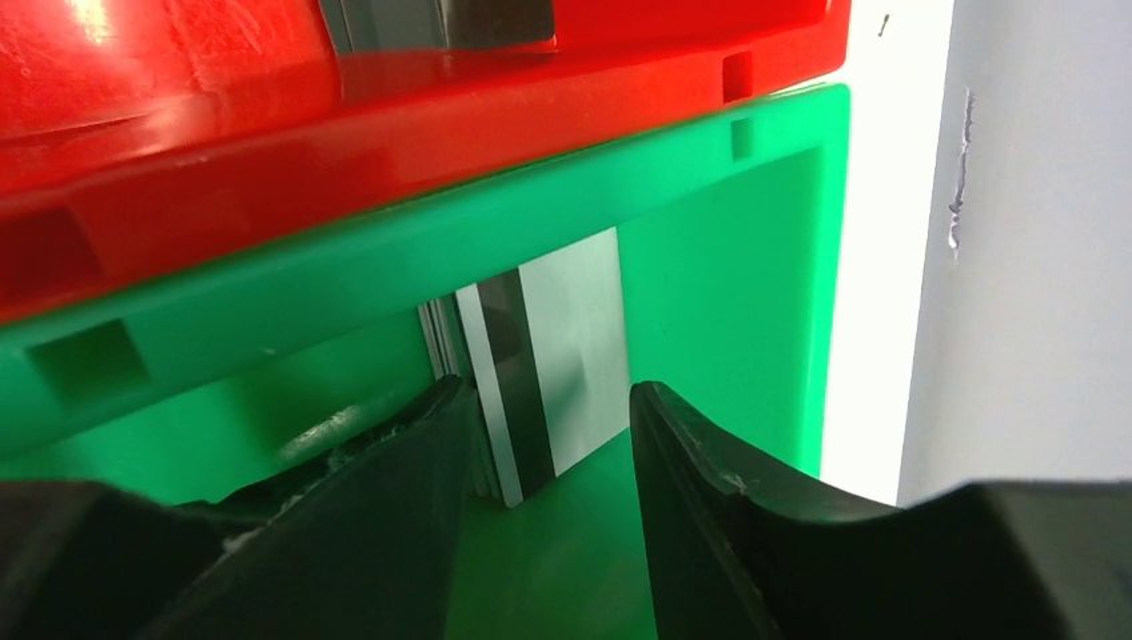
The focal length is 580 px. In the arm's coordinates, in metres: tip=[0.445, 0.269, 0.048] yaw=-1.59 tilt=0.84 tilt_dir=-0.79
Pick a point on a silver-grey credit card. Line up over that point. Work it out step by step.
Silver-grey credit card: at (574, 362)
Going straight down, the gripper lands at: (520, 370)
Offset right in the picture ≈ 0.019 m
Offset up in the picture ≈ -0.002 m
Picture right, in the arm's axes = (cos(yaw), sin(yaw)) = (cos(-1.59), sin(-1.59)) = (-0.019, -1.000)
Picture up, in the arm's axes = (-sin(yaw), cos(yaw)) = (1.000, -0.019)
Move = offset right × picture right + offset up × picture up = 0.019 × (-0.019, -1.000) + (-0.002) × (1.000, -0.019) = (-0.002, -0.019) m
New position = tip + move = (0.445, 0.269) + (-0.002, -0.019) = (0.443, 0.250) m
Length of the move = √((-0.002)² + (-0.019)²) = 0.019 m
Lined up already (within 0.02 m)? 0.019 < 0.02, so yes
